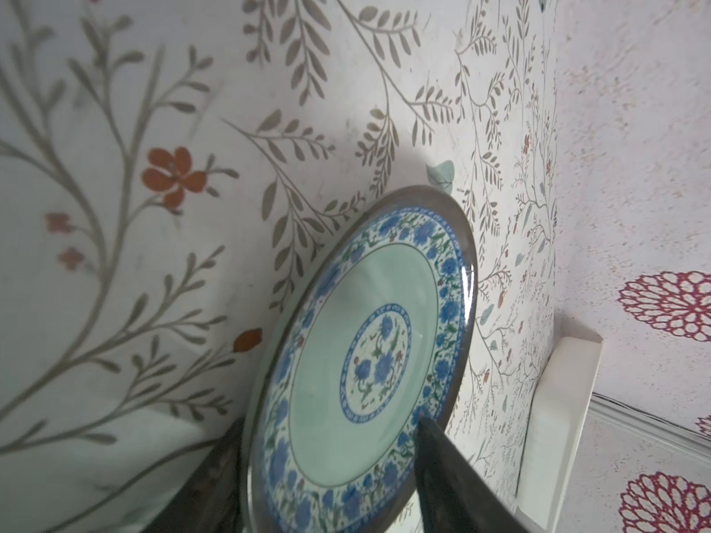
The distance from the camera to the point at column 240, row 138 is 7.6 centimetres.
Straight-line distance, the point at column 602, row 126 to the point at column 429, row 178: 32.1 centimetres.
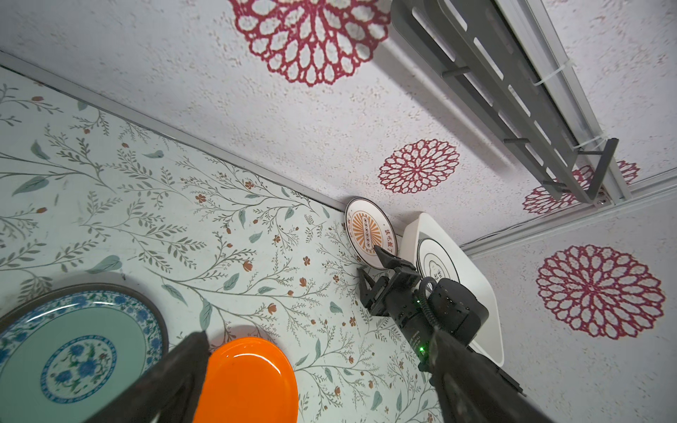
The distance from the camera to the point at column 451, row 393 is 8.1 centimetres.
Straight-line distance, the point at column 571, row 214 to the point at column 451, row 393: 86.3 centimetres.
